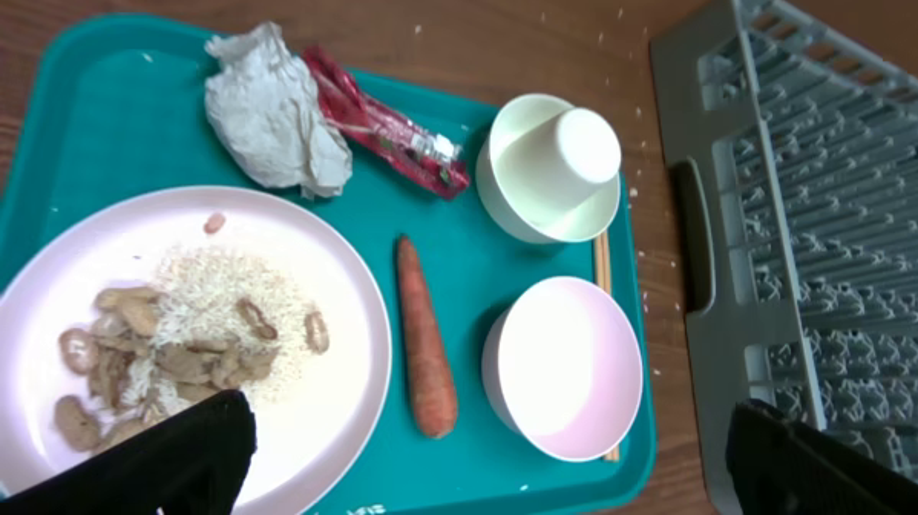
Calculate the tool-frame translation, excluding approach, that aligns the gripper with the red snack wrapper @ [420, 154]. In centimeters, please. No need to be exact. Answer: 5 cm left; 2 cm down.
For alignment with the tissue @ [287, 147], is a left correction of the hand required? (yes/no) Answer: Yes.
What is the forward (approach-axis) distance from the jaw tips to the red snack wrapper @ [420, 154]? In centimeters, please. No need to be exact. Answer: 25 cm.
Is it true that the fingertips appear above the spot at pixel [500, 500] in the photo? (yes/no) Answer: Yes.
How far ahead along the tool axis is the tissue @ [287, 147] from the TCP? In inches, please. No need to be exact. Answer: 9 in.
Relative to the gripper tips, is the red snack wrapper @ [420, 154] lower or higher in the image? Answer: Higher.
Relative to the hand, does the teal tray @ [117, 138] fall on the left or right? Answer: Left.
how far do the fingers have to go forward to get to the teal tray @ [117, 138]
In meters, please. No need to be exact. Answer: 0.21 m.
